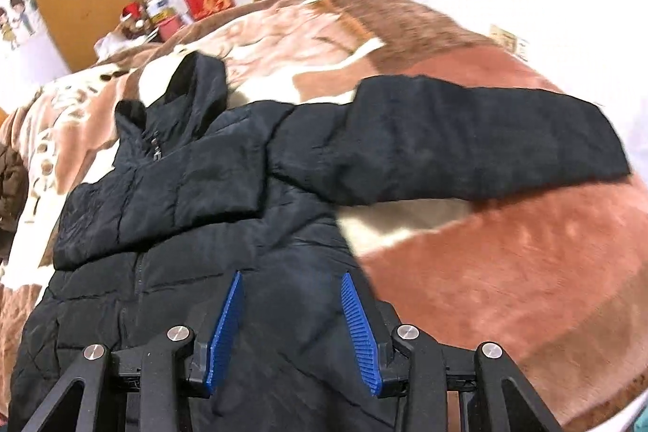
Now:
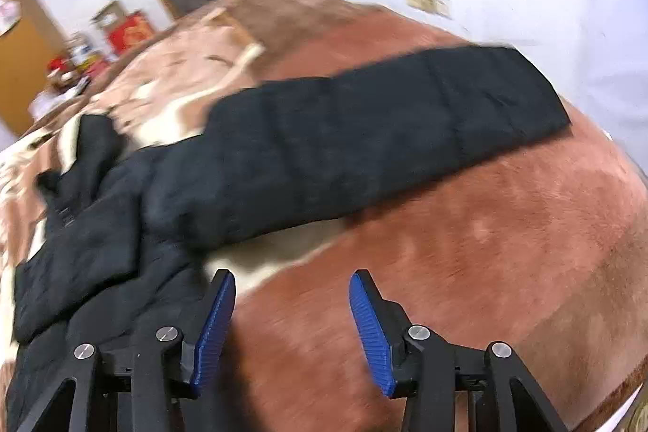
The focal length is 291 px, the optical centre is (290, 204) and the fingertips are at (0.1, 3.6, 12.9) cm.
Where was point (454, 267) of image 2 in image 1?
[554, 252]
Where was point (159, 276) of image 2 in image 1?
[292, 220]
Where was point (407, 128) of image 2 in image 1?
[531, 145]
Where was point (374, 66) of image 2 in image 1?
[503, 89]
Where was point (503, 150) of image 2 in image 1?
[587, 180]
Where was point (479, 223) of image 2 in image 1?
[571, 226]
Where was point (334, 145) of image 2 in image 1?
[478, 143]
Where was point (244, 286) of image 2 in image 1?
[378, 243]
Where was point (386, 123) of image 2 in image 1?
[516, 137]
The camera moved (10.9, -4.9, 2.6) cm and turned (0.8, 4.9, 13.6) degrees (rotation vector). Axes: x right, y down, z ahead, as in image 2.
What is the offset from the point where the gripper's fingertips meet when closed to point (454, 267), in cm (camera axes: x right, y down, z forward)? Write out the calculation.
In image 1: (554, 252)
Lens distortion: too large to triangulate
Estimated depth: about 16.2 cm
Right of the camera: about 10.5 cm
Down from the camera: about 4.0 cm
From the fingertips = (right, down, depth) - fingertips = (10.5, 4.0, 16.2) - (0.1, 3.6, 12.9) = (10.4, 0.4, 3.3) cm
Would closing now pinch that exact spot? no
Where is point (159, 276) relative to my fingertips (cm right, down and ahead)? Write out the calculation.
In image 1: (292, 220)
Lens distortion: too large to triangulate
Estimated depth: about 25.6 cm
Right of the camera: about -12.7 cm
Down from the camera: about 6.9 cm
From the fingertips = (right, down, depth) - fingertips = (-12.7, 6.9, 25.6) - (0.1, 3.6, 12.9) = (-12.8, 3.3, 12.7) cm
Would closing now pinch that exact spot? no
